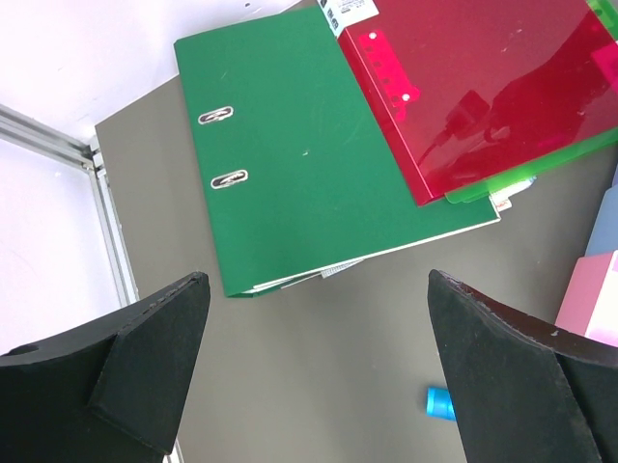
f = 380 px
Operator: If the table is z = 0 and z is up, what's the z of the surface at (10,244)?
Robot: It's 0.095 meters up.
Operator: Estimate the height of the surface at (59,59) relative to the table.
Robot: It's 0.110 meters up.
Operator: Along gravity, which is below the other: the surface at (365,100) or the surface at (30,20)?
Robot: The surface at (365,100) is lower.
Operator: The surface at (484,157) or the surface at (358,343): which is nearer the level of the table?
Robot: It's the surface at (358,343).
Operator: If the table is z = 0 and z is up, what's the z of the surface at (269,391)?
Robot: It's 0.000 meters up.
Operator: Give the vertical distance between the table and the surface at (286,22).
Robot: Its height is 0.049 meters.
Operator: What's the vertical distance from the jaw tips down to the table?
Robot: The tips are 0.269 meters up.
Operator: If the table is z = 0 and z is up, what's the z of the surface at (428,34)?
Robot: It's 0.036 meters up.
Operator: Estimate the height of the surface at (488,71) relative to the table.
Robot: It's 0.028 meters up.
